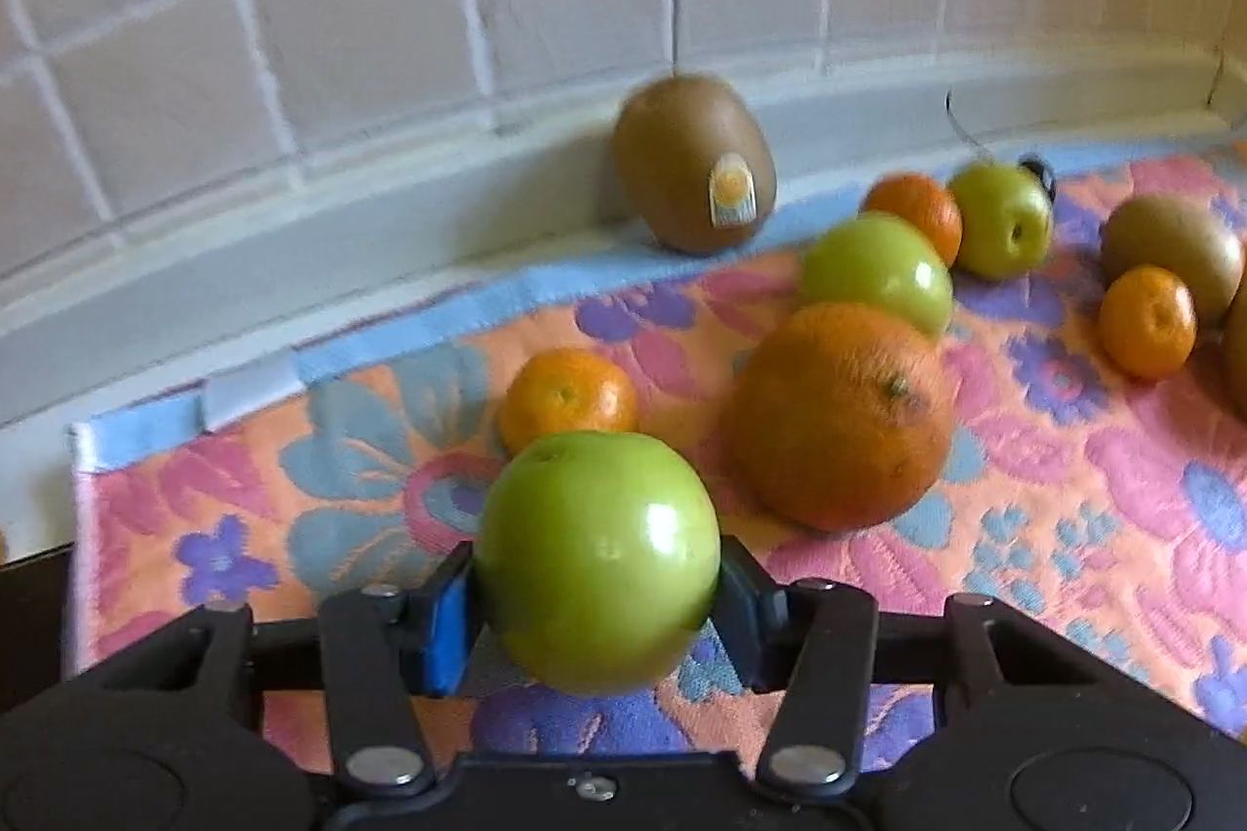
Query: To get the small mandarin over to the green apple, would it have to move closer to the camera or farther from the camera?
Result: Closer
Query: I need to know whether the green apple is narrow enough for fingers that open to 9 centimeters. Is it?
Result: Yep
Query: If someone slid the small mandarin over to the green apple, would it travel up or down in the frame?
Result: Down
